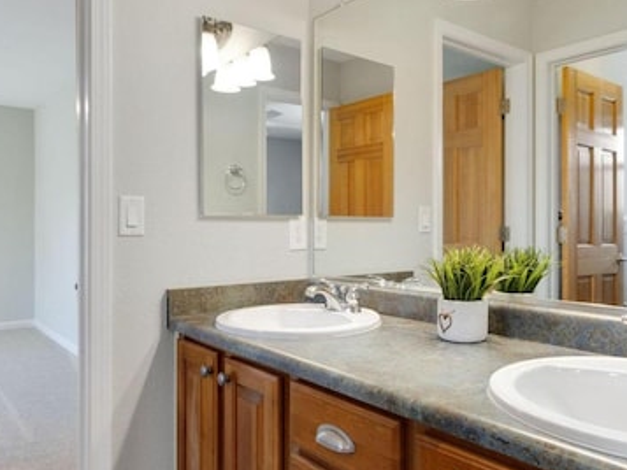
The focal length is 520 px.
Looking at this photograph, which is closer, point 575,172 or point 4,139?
point 575,172

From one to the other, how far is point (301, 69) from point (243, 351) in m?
1.17

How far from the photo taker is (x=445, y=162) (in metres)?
1.60

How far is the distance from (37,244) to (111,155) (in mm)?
4889

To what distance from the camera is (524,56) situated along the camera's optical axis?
134cm

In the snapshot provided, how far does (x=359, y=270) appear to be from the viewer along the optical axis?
190cm

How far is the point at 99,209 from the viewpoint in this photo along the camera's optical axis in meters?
1.54

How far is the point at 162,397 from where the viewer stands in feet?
5.49

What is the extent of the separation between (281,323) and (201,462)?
0.48 metres

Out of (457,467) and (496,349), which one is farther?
(496,349)

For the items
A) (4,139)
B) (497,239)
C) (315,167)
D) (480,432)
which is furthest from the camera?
(4,139)

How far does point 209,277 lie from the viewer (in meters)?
1.77

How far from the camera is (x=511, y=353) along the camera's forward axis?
116 cm

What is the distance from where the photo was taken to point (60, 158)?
511cm

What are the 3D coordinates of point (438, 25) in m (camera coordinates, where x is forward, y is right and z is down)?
(1.60, 0.39, -0.64)

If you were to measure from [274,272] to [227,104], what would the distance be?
0.62 m

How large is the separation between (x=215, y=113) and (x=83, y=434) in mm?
1077

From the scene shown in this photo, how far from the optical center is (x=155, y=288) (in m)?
1.66

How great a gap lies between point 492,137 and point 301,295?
91cm

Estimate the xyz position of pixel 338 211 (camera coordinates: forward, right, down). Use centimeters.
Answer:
(198, 10, -9)

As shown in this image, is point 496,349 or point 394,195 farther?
point 394,195

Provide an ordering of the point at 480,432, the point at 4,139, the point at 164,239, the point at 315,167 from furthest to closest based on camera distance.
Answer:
the point at 4,139
the point at 315,167
the point at 164,239
the point at 480,432

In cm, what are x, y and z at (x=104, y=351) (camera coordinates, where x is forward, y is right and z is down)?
(155, -61, 34)
